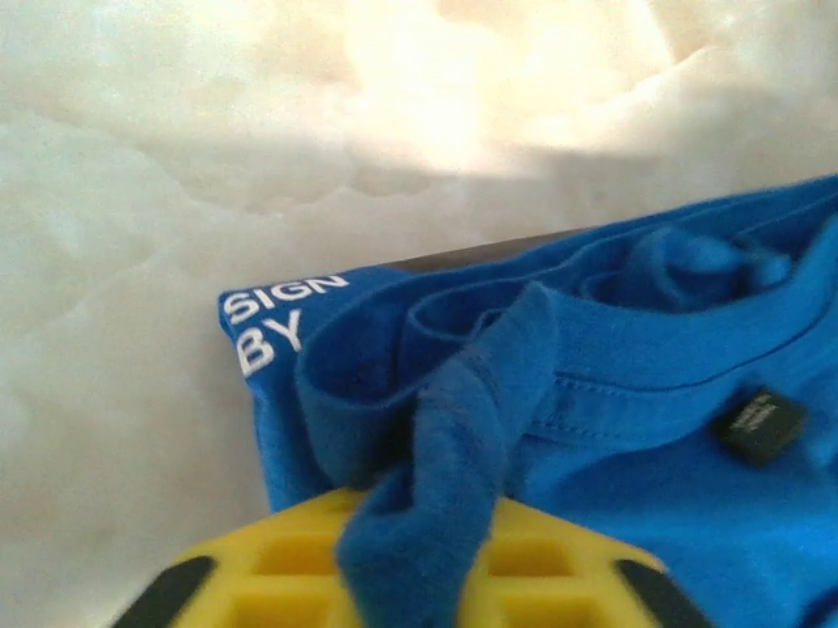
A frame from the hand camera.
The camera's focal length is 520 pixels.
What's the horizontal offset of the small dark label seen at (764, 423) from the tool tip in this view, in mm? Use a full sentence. The lateral shift required before the jaws line up with the small dark label seen at (764, 423) is 81 mm to the right.
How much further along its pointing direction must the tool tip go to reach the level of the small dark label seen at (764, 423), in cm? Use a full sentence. The forward offset of the small dark label seen at (764, 423) from the gripper's fingertips along the gripper's pointing direction is 3 cm.
